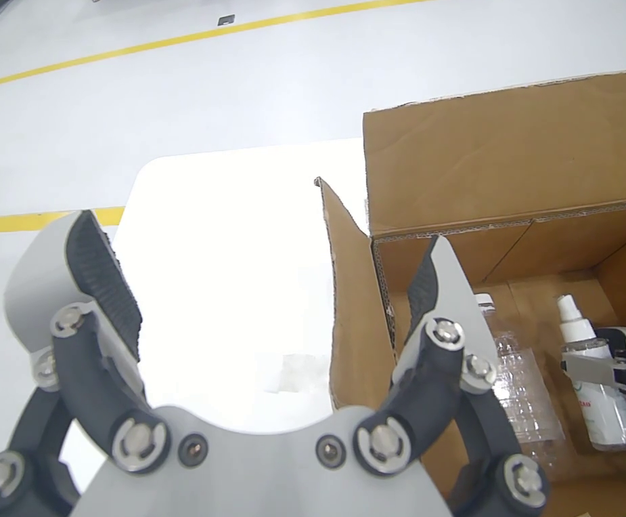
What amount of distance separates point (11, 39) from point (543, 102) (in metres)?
4.076

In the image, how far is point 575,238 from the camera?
1.205ft

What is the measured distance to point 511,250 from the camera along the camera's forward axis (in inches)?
14.87

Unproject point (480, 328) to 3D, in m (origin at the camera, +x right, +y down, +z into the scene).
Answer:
(0.045, 0.019, 0.097)

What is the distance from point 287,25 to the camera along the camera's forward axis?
187.8 centimetres

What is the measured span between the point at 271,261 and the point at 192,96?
157.9cm

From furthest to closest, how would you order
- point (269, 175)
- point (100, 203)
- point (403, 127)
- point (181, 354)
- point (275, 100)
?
point (275, 100) > point (100, 203) > point (269, 175) > point (181, 354) > point (403, 127)

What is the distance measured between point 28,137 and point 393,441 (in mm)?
2464

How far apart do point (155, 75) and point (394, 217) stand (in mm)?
2101

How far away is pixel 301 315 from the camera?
0.462 m

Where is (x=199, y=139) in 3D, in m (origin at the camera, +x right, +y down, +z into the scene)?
(-0.553, -0.582, 1.490)

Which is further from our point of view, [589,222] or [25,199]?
[25,199]

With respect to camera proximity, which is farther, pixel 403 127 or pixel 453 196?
pixel 453 196

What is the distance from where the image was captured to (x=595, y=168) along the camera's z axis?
298 millimetres

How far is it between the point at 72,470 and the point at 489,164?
59.3 centimetres

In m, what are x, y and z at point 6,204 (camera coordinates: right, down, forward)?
(-1.592, -0.266, 1.410)

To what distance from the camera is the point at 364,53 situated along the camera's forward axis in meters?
1.672

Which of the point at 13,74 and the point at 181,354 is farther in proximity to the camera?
the point at 13,74

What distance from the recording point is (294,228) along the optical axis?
522mm

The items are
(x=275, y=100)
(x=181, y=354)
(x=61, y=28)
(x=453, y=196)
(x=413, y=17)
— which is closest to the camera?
(x=453, y=196)

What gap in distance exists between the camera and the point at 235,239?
0.522m

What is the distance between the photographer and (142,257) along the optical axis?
0.521m

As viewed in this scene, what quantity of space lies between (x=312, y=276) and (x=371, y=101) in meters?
1.306
